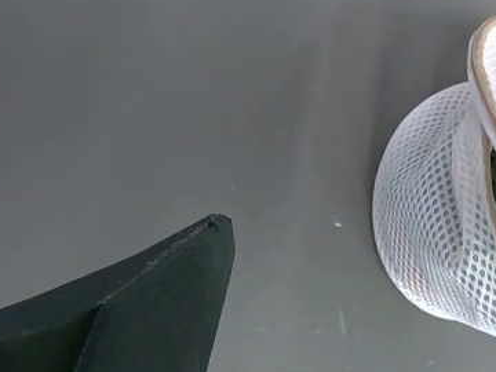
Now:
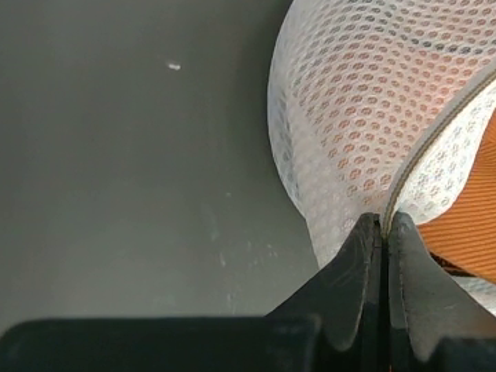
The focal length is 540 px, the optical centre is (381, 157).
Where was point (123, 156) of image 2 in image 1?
[303, 274]
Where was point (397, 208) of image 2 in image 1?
moved
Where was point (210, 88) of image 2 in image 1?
[356, 238]
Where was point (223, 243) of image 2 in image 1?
[348, 337]
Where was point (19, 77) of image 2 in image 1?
[263, 224]
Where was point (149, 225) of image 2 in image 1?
[309, 319]
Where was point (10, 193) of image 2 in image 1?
[245, 289]
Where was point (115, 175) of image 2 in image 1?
[297, 285]
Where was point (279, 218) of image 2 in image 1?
[383, 326]
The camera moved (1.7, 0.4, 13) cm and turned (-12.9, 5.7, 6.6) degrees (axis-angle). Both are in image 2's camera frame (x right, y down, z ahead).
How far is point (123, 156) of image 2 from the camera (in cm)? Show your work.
In image 1: (303, 274)
Lens distortion: small
With the camera's turn undone = (303, 274) rotated by (12.9, -5.7, -6.6) degrees = (257, 163)
Disparity in x = 257 - 123 = 134 px
Pixels from centre = 257 - 381 = -124 px
Depth = (focal length * move right - pixels from centre * move ahead) / disparity = (540 * 1.7 - (-124) * 13) / 134 = (918 - (-1612)) / 134 = 2530 / 134 = 18.9 cm
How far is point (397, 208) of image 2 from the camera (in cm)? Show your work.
In image 1: it moved, so can't triangulate
Depth ~ 13.2 cm
